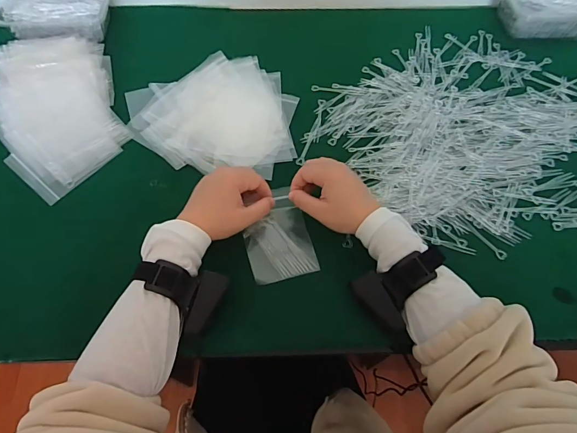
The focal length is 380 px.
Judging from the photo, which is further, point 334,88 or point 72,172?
point 334,88

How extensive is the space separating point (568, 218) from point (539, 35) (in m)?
0.344

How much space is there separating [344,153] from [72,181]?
376mm

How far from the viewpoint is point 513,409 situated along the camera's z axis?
0.294 metres

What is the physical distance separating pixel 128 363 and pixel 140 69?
29.22 inches

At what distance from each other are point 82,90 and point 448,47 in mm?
584

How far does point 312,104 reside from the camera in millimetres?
589

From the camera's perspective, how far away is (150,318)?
0.366 metres

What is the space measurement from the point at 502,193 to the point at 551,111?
0.183m

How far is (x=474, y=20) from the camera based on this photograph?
2.292 ft

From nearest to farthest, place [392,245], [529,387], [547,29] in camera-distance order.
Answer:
1. [529,387]
2. [392,245]
3. [547,29]

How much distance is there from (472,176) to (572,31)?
35.6 centimetres

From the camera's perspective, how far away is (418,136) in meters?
0.552

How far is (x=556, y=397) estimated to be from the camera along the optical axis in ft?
0.996

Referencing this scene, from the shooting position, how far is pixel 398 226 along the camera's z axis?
424 millimetres

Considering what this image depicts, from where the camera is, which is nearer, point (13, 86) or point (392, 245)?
point (392, 245)

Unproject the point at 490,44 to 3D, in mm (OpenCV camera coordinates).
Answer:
(342, -288, 667)

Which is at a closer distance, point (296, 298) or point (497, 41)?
point (296, 298)

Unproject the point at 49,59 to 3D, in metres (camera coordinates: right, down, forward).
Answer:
(-0.344, -0.224, 0.549)

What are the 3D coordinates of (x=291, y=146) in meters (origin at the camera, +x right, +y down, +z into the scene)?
(0.004, -0.099, 0.544)

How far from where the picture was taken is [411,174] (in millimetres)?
516

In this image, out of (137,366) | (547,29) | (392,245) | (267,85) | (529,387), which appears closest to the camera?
(529,387)

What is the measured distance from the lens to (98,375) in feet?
1.118
